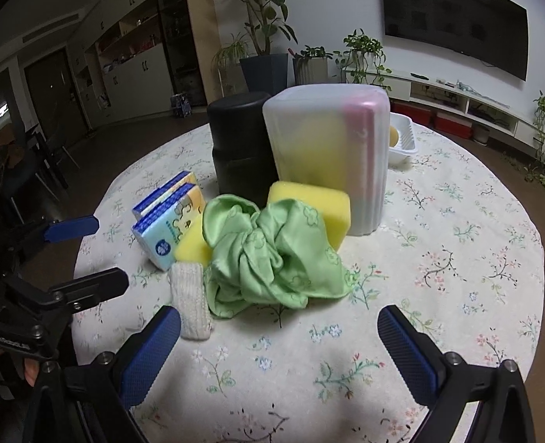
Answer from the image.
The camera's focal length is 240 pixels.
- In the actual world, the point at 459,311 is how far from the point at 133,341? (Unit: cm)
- 21.9 cm.
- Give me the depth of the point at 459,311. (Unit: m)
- 0.140 m.
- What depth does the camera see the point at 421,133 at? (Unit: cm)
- 39.6 cm.
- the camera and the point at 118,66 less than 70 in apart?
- Nope.
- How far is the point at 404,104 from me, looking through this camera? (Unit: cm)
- 156.4 cm.
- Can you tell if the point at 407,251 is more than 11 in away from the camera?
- Nope.
